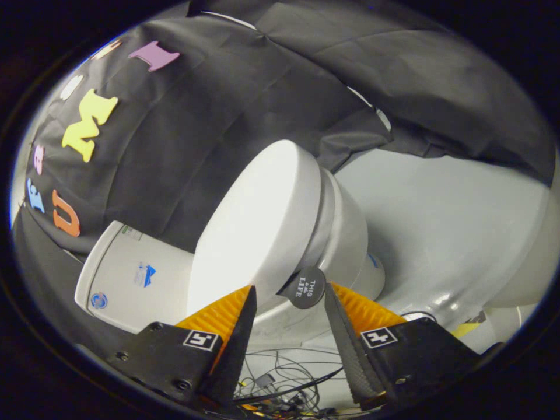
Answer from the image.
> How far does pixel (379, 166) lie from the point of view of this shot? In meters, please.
around 0.770 meters
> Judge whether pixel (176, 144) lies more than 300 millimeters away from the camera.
yes
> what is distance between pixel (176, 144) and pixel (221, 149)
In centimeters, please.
around 23.3 centimeters
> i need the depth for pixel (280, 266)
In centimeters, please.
around 15.7 centimeters
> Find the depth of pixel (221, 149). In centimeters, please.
around 84.7 centimeters
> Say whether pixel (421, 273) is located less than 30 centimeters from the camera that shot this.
no
